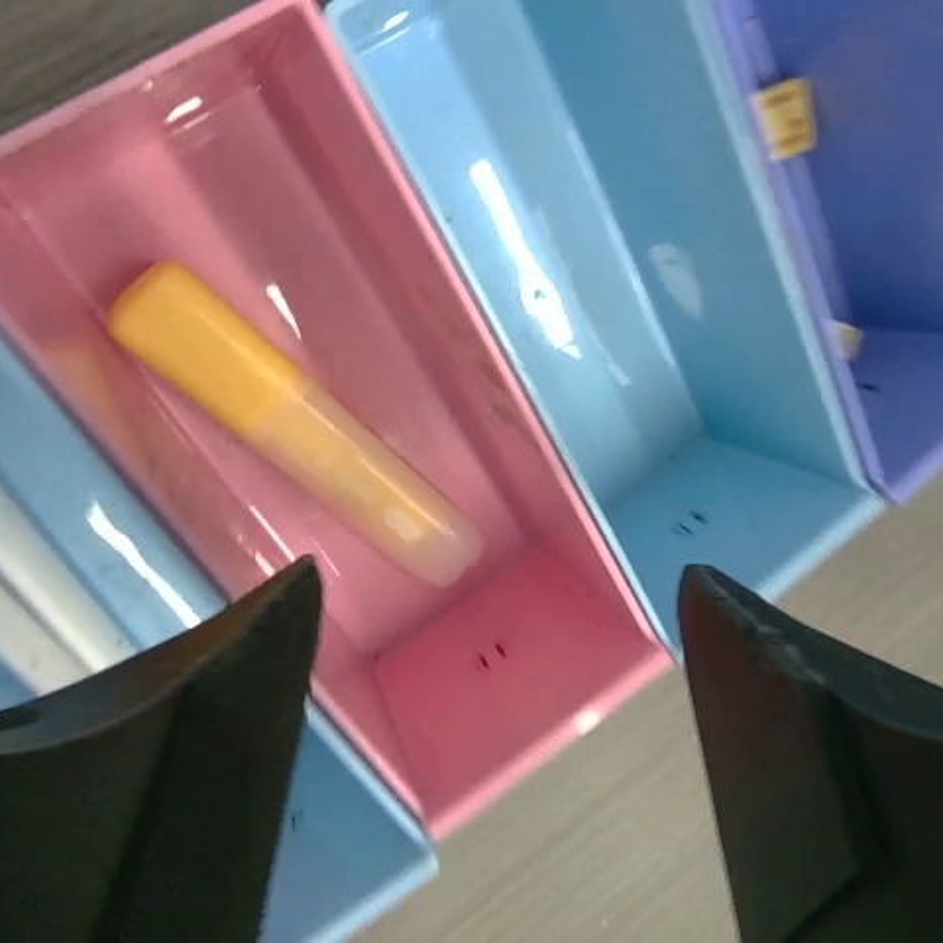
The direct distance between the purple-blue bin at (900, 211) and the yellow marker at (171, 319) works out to 21.4 cm.
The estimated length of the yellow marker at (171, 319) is 12.0 cm.
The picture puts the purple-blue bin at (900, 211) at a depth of 23.9 cm.
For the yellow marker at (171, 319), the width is 2.3 cm.
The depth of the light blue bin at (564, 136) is 22.6 cm.
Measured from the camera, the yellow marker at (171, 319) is 18.2 cm away.
